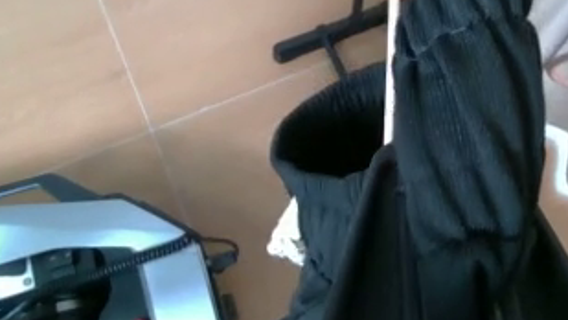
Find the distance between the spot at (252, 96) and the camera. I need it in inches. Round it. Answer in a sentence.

From the lens, the spot at (252, 96) is about 52 in away.

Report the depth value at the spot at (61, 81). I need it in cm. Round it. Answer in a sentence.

The estimated depth of the spot at (61, 81) from the camera is 136 cm.

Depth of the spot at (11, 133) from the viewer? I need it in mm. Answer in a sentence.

From the viewpoint of this photo, the spot at (11, 133) is 1342 mm away.

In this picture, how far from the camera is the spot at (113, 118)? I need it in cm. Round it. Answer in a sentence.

In camera coordinates, the spot at (113, 118) has a depth of 134 cm.

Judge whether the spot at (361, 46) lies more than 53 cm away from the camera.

yes

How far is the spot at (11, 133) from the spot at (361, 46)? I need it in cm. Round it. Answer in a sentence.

Between the spot at (11, 133) and the spot at (361, 46), the distance is 75 cm.

